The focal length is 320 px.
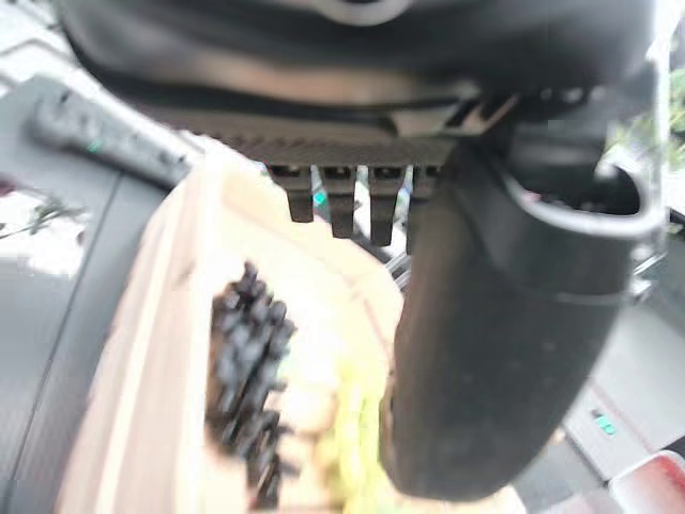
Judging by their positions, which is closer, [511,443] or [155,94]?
[155,94]

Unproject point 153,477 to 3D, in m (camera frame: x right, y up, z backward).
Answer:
(-0.080, -0.081, -0.124)

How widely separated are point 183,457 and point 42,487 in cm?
10.0

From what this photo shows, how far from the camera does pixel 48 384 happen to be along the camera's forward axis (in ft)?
0.59

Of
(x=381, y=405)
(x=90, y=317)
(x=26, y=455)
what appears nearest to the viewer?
(x=381, y=405)

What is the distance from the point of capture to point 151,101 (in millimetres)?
52

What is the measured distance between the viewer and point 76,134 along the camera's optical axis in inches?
12.11

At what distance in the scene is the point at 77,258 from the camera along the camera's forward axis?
0.788ft

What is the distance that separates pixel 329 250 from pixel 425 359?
0.41 m

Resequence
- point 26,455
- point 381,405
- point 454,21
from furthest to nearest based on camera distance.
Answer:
point 26,455
point 381,405
point 454,21

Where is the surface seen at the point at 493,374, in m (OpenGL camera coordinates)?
(0.028, -0.022, -0.066)

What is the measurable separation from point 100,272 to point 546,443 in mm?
299

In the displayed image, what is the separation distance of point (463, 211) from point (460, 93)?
0.02 meters

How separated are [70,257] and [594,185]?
313 mm

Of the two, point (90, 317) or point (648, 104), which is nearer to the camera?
point (648, 104)

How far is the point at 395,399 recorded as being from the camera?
0.287 feet

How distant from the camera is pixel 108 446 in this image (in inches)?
5.97

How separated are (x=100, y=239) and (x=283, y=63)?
0.973 ft

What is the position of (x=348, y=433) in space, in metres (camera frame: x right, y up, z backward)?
(-0.009, -0.145, -0.284)

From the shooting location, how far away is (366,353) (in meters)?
0.41

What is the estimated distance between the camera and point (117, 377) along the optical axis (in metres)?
0.18

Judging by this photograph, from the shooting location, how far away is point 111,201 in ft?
0.97

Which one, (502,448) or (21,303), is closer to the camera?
(502,448)
